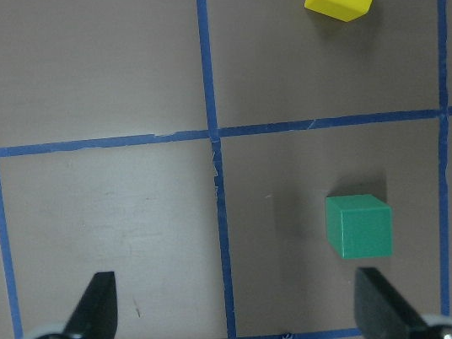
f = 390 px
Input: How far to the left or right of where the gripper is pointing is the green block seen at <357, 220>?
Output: Right: 5.3 inches.
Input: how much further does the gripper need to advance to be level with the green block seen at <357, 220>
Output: 8.2 inches.
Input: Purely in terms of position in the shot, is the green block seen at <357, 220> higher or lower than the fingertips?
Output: Higher.
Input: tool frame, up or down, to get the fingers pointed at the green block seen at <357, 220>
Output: Down.
